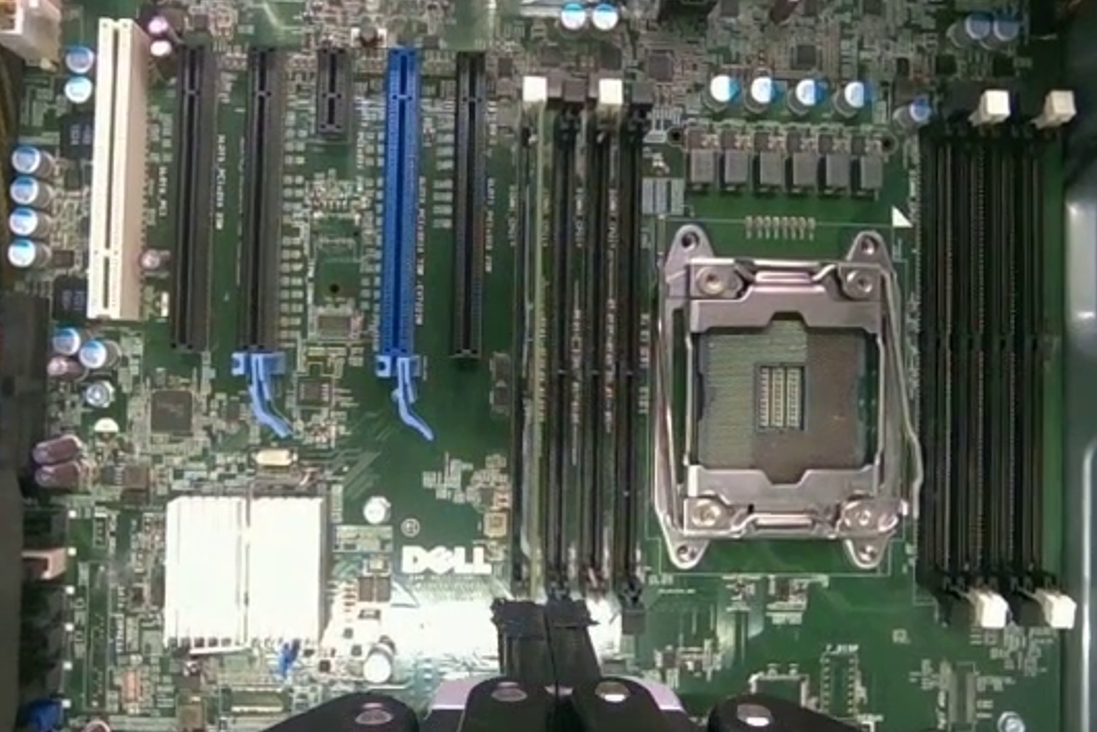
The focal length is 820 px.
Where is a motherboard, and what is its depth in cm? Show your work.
Pixel: (550, 255)
Edges: (54, 355), (1058, 337)
Apparent span = sqrt((1058 - 54)^2 + (355 - 337)^2) = 1004 px
Physical span ≈ 30.5 cm
Depth = focal length * physical span / apparent span = 820 * 30.5 / 1004 = 24.9 cm
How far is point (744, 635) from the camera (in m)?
0.25
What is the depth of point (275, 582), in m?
0.23
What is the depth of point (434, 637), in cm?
24.3
